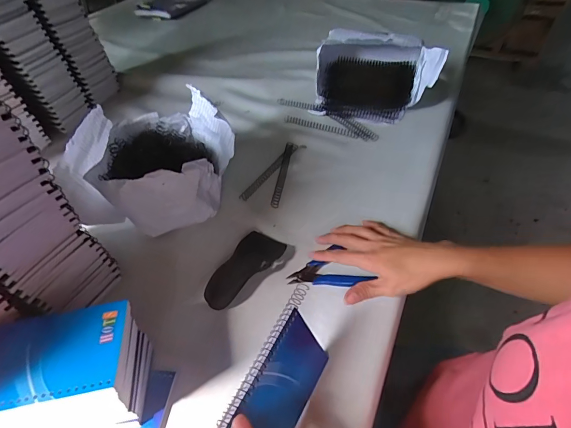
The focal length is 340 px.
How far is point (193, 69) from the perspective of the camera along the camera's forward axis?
84.6 cm

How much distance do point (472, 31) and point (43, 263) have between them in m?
1.072

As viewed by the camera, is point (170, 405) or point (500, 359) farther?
point (170, 405)

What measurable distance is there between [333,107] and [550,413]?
0.575m

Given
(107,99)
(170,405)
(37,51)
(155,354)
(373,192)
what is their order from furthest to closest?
(107,99)
(37,51)
(373,192)
(155,354)
(170,405)

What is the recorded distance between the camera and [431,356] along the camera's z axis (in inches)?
45.64

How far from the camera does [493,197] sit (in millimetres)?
1785

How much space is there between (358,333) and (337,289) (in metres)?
0.055

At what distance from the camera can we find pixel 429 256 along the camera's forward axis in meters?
0.381

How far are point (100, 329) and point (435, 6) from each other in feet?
3.862

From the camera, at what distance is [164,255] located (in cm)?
49.6

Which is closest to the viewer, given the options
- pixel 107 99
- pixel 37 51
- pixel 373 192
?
pixel 373 192

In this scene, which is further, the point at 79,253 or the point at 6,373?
the point at 79,253

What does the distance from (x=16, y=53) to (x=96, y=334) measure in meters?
0.572

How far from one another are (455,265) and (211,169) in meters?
0.325

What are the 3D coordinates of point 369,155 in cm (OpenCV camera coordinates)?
(14.5, -10.1, 59.4)

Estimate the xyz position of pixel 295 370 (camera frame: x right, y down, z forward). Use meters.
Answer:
(0.010, 0.148, 0.326)

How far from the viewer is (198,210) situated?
49.0 cm

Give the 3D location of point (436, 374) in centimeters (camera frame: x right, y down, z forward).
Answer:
(19.9, 21.1, 45.2)

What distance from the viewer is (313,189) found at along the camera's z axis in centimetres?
54.2

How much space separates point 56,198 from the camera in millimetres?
346

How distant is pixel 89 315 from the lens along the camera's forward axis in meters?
0.323
